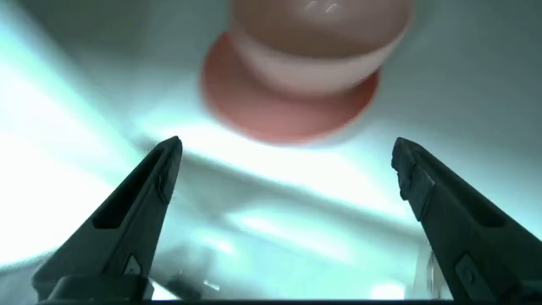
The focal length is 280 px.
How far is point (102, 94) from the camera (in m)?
0.277
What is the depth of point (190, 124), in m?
0.255
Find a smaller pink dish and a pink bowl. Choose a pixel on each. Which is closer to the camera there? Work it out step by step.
Smaller pink dish: at (279, 119), depth ≈ 23.1 cm
Pink bowl: at (313, 45), depth ≈ 26.6 cm
Depths: 23.1 < 26.6
Closer to the camera: smaller pink dish
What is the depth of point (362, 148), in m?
0.226
